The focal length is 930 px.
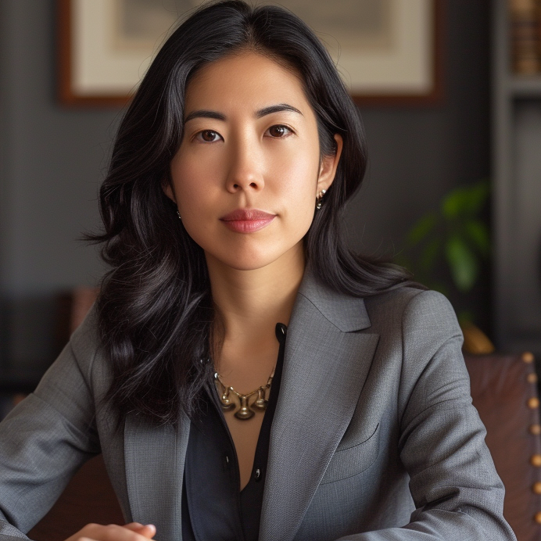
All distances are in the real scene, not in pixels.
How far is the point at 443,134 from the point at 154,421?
2.05m

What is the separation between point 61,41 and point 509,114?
1.53 meters

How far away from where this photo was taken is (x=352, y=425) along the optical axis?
1398 millimetres

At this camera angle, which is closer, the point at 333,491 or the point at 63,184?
the point at 333,491

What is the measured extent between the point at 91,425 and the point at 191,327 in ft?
0.79

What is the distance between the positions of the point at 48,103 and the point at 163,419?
2.05 m

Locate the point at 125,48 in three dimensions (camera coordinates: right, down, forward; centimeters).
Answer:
(-50, -77, 320)

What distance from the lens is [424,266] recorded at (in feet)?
10.2

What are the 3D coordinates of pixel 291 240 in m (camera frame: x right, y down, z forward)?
(0.03, -0.05, 1.49)

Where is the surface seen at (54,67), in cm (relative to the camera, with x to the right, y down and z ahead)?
(-76, -71, 323)

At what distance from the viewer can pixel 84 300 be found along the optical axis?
2.96m

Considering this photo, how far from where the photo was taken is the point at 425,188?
127 inches

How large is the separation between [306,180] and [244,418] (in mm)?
408

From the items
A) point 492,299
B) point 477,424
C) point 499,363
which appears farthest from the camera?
point 492,299

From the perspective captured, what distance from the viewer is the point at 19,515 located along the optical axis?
142cm

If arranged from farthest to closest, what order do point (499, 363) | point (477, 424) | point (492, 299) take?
point (492, 299)
point (499, 363)
point (477, 424)

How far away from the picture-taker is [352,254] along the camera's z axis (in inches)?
64.6

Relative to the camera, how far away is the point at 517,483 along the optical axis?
5.20 feet

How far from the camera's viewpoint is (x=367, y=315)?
1.54m

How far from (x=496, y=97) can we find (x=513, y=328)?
31.4 inches

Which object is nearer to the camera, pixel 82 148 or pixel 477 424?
pixel 477 424

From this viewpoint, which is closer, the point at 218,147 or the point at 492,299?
the point at 218,147

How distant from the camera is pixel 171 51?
1.51 m
